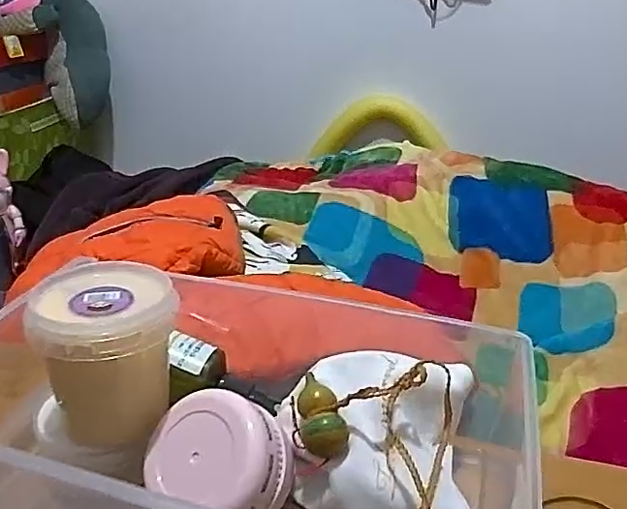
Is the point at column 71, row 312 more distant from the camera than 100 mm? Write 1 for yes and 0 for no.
1

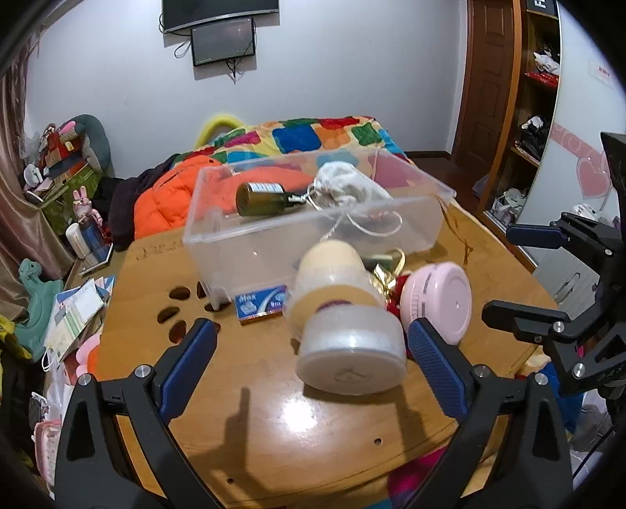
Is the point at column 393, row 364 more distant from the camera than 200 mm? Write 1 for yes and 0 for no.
0

